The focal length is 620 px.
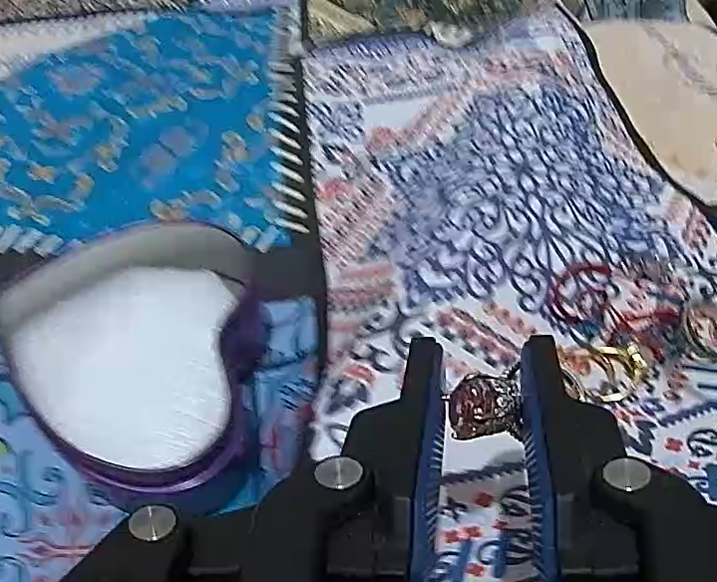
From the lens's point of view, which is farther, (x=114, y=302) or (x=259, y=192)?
(x=259, y=192)

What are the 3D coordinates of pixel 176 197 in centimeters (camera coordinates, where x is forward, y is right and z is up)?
(27.2, -8.5, 4.0)

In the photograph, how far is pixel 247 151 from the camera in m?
0.290

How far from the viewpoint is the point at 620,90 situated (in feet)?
0.968

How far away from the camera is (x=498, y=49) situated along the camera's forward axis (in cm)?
30.2

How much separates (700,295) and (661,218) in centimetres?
3.9

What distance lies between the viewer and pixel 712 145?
0.275 meters

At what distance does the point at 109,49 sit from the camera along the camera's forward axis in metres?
0.345

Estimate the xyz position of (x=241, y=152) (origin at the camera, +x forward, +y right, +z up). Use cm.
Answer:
(28.5, -5.7, 6.4)

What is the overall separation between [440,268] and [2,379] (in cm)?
17.3

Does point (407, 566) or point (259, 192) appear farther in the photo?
point (259, 192)

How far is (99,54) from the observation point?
1.115ft

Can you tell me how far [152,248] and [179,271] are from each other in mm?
14

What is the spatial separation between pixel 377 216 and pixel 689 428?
0.492 ft

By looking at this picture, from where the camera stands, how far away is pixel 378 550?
7.5 cm

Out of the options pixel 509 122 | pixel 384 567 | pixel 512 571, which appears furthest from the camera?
pixel 509 122

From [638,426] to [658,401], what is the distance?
0.49 inches

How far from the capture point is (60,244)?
0.815 ft

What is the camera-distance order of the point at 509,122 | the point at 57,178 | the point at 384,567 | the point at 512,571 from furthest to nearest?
the point at 57,178 → the point at 509,122 → the point at 512,571 → the point at 384,567

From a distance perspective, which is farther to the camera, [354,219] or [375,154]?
[375,154]

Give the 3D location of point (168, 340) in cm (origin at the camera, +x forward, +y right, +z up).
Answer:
(20.1, -6.5, -1.8)

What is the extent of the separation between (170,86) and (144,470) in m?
0.231

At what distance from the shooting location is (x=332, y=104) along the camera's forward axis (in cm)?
31.0
